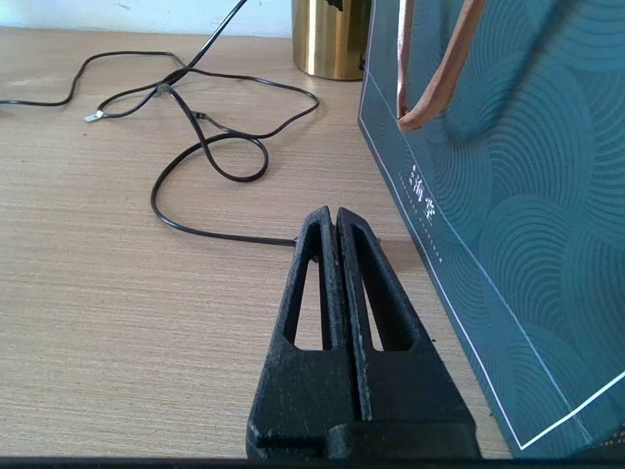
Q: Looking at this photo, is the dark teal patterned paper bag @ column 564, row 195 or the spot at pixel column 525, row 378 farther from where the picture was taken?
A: The spot at pixel column 525, row 378.
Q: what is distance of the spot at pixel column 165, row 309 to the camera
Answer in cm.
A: Roughly 24.7 cm.
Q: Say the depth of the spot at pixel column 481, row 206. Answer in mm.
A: Roughly 195 mm.
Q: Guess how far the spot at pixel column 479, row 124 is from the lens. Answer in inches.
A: Roughly 7.3 in.
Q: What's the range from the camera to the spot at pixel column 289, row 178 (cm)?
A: Roughly 33.6 cm.
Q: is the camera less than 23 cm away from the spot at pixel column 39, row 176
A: No.
